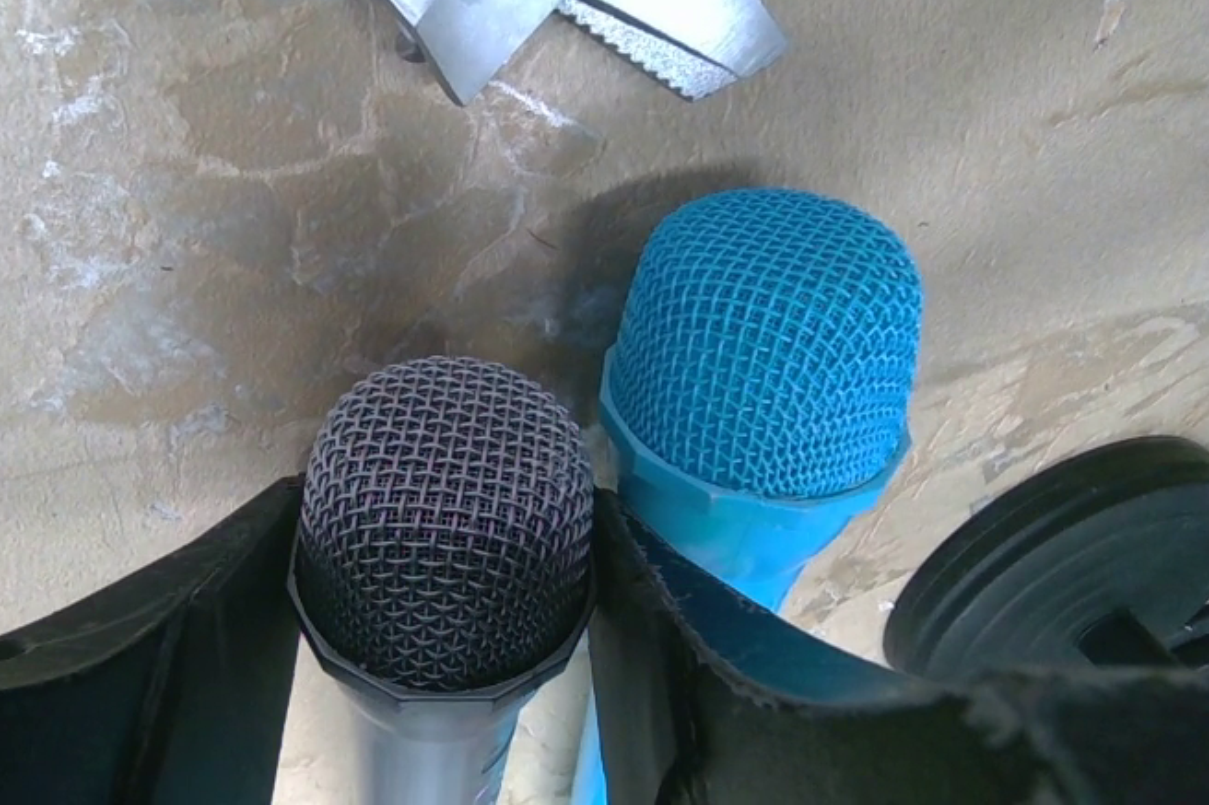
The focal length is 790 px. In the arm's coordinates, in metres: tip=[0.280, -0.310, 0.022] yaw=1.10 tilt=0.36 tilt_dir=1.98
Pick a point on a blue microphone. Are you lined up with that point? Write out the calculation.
Blue microphone: at (763, 354)
Spot straight below the gripper: (448, 499)
Offset right in the image: about 0.037 m
Offset up in the image: about 0.046 m
Image right, in the arm's axes = (cos(yaw), sin(yaw)) = (cos(1.10), sin(1.10)) = (0.454, 0.891)
Image up, in the arm's axes = (-sin(yaw), cos(yaw)) = (-0.891, 0.454)
Move = offset right * image right + offset up * image up = 0.037 * (0.454, 0.891) + 0.046 * (-0.891, 0.454) = (-0.024, 0.054) m
Goal = tip + move = (0.280, -0.310) + (-0.024, 0.054) = (0.256, -0.256) m
Distance to move = sqrt((-0.024)^2 + 0.054^2) = 0.059 m
Lined up (within 0.02 m)? 0.059 >= 0.02, so no
